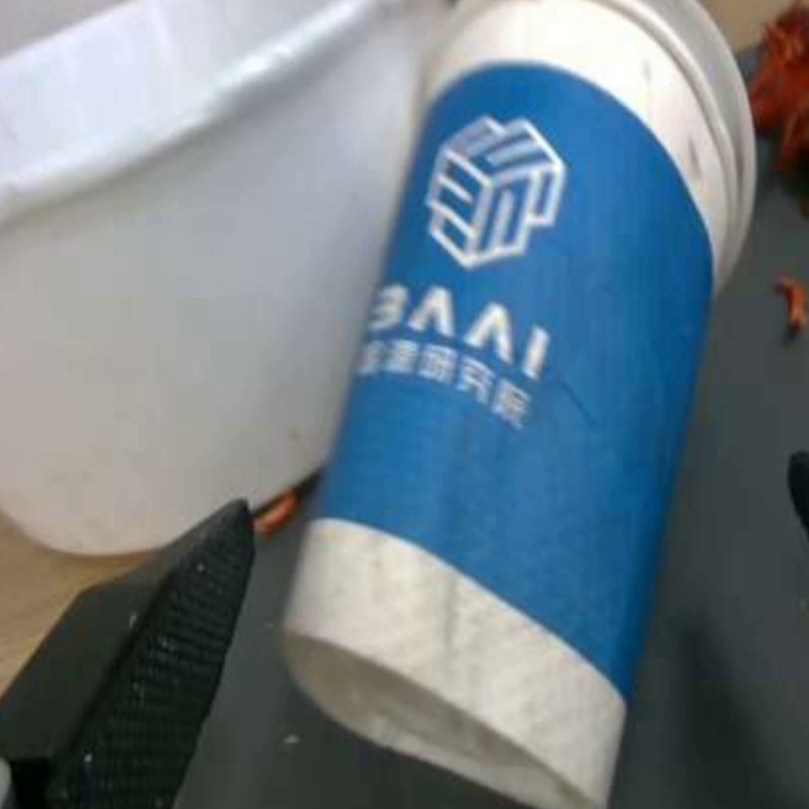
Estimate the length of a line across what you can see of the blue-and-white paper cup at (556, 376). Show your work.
True span ≈ 6.4 cm
Opposite edges: (367, 331), (689, 409)
Span in the image = √((689 − 367)² + (409 − 331)²) = 331 px
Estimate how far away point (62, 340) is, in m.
0.136
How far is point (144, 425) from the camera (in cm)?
15.6
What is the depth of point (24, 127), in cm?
25.5
